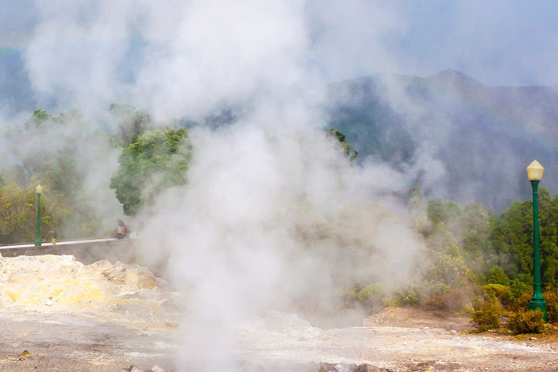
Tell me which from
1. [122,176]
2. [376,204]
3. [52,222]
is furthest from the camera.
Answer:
[52,222]

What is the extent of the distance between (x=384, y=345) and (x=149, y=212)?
11.1m

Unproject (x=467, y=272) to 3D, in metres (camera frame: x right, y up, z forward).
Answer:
(5.85, -2.73, 23.24)

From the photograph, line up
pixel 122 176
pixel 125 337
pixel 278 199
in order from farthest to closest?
pixel 122 176
pixel 125 337
pixel 278 199

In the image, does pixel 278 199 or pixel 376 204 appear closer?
pixel 278 199

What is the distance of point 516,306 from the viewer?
20262mm

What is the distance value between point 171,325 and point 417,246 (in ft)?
27.7

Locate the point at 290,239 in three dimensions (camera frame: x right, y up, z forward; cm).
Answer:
(19, -117, 1543)

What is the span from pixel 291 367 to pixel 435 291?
11134 mm

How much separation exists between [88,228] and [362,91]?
19.8 meters

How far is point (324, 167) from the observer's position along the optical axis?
16.2m

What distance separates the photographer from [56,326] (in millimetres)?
18462

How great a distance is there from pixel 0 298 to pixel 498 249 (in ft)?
65.8

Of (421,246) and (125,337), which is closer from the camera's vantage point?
(125,337)

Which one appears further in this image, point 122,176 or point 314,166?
point 122,176

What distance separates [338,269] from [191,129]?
831 centimetres

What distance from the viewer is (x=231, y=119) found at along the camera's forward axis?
13628 mm

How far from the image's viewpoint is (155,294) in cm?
2288

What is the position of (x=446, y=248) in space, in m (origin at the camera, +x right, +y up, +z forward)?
(5.34, -2.03, 23.73)

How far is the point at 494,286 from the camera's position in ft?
72.0

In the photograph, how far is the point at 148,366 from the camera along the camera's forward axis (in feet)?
39.2

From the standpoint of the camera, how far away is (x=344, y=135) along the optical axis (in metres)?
28.3

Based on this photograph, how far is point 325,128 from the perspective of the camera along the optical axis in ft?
51.7
